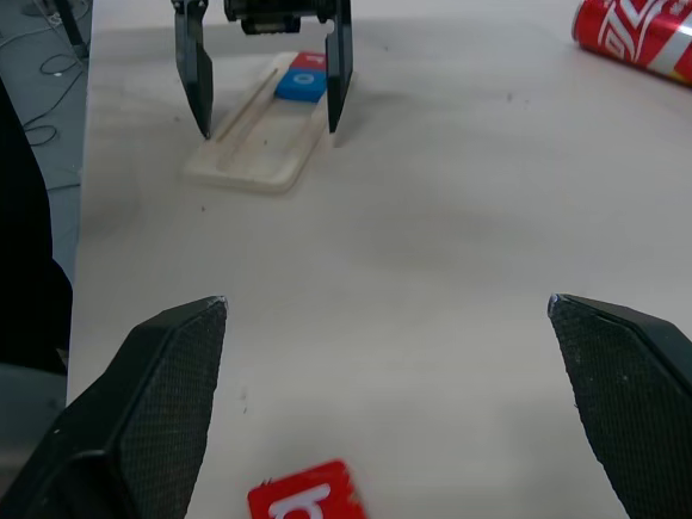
depth at the blue letter tile at 300,85 - 12.6 in
closer one (the spot at pixel 265,186, the spot at pixel 348,518) - The spot at pixel 348,518
depth of the spot at pixel 162,483 - 2.6 in
range to the spot at pixel 663,0 - 13.7 in
the spot at pixel 202,51 distance to camera - 10.6 in
